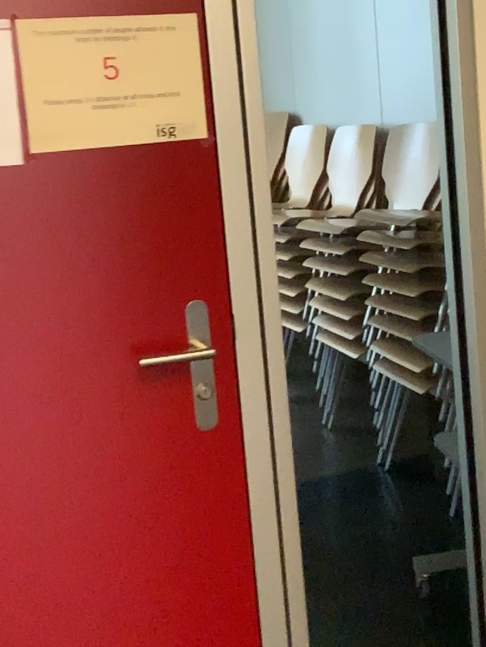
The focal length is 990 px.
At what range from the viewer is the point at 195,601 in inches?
71.6

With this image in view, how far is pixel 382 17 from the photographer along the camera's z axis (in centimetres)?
395

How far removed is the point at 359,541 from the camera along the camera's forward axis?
3.34m

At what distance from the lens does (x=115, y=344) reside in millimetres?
1678

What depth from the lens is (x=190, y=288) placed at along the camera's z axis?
1.71 meters

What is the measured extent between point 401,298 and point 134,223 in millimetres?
1993

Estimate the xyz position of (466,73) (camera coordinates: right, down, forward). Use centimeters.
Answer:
(42, -47, 183)

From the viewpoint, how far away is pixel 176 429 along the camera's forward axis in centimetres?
175

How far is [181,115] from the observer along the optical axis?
164 cm

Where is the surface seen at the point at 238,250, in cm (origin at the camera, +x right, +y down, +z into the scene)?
(-1, -13, 173)

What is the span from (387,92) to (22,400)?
2.75m

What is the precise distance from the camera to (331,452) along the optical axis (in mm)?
3688

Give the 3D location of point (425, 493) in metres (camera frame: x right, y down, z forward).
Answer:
(0.61, 0.57, 3.42)

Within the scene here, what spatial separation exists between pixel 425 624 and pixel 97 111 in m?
1.86

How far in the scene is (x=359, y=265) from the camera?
12.0 feet
